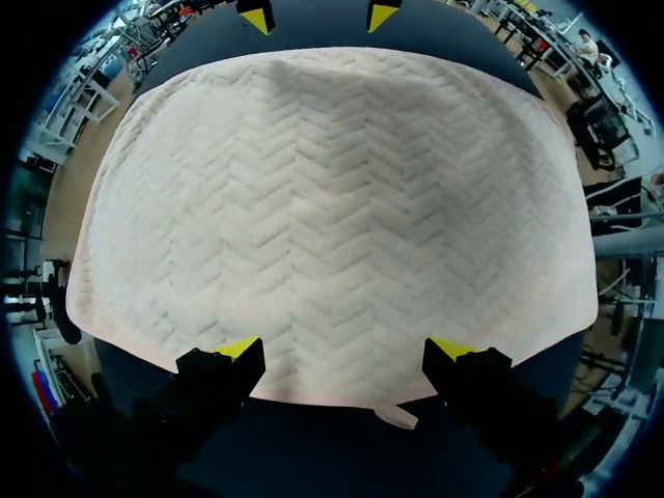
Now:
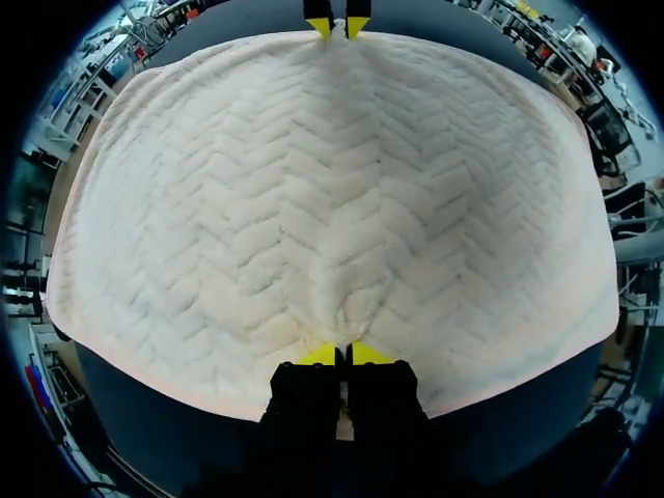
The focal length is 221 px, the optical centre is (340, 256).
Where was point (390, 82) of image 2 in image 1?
[380, 107]
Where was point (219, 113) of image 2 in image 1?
[229, 137]
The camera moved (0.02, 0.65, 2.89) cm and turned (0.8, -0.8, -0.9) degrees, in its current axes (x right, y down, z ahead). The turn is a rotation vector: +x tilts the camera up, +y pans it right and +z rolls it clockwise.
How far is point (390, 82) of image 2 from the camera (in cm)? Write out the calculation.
In image 1: (380, 107)
Lens distortion: too large to triangulate
Depth by eye ≈ 11.5 cm
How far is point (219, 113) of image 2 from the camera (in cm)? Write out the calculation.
In image 1: (229, 137)
Lens distortion: too large to triangulate
Depth by eye ≈ 11.0 cm
